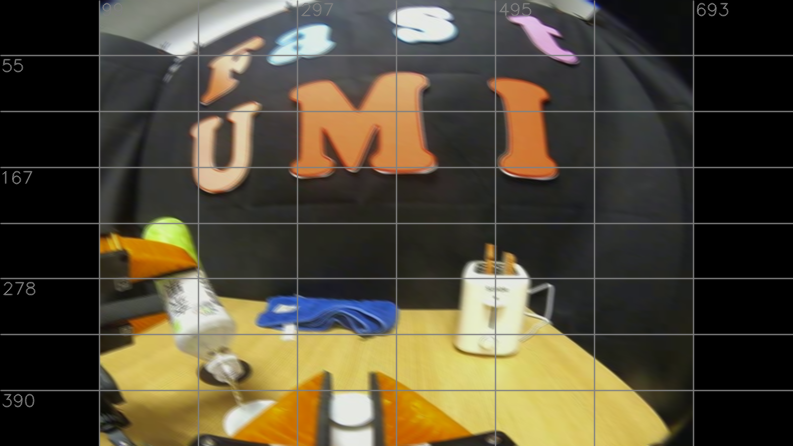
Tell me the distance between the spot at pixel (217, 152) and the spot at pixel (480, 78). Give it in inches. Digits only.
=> 33.2
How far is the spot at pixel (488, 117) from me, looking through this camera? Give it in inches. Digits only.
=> 23.2
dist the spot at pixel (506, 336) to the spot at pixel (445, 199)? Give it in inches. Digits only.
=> 14.7
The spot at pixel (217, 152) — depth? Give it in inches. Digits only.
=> 28.4
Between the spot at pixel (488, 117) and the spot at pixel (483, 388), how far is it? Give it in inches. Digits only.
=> 25.2
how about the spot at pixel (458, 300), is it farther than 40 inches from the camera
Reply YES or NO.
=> NO.
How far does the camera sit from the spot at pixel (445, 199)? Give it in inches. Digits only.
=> 24.9
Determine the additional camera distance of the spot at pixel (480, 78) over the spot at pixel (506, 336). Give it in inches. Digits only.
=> 7.4
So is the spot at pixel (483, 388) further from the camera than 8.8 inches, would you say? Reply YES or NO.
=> YES.
